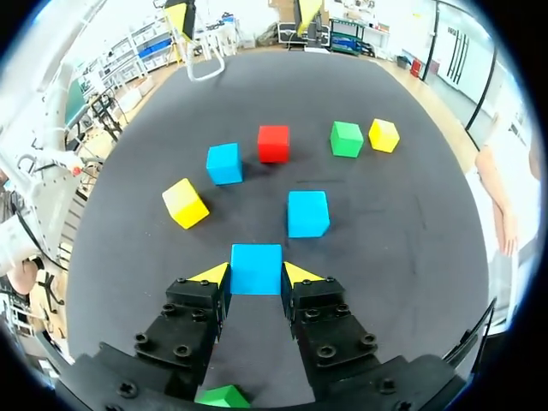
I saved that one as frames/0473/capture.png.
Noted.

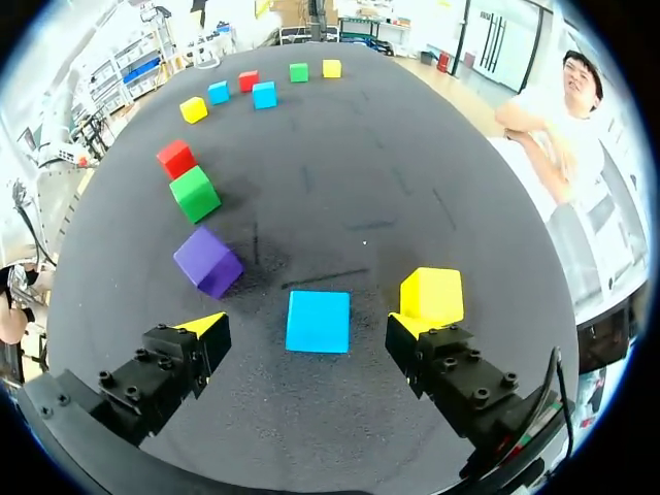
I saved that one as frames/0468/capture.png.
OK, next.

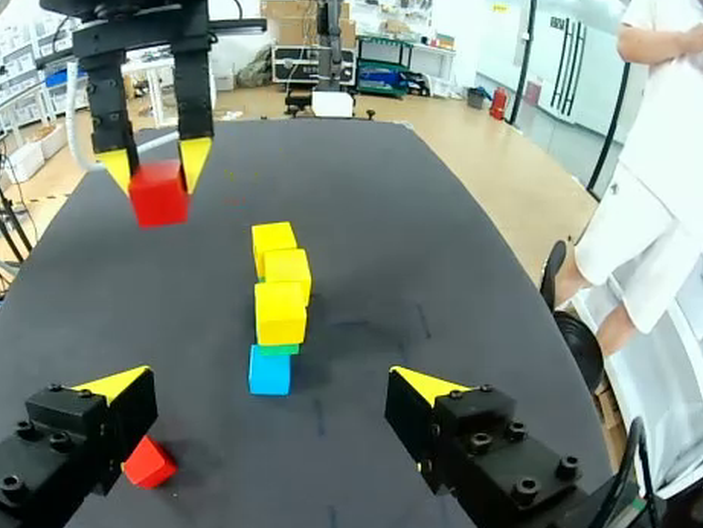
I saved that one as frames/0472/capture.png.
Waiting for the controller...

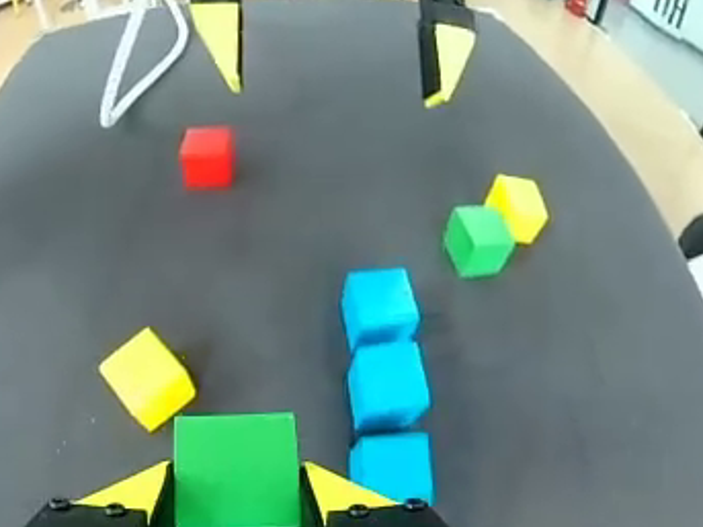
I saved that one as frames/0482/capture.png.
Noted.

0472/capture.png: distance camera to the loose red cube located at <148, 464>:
6 inches
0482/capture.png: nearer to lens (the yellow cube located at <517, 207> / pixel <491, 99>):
the yellow cube located at <517, 207>
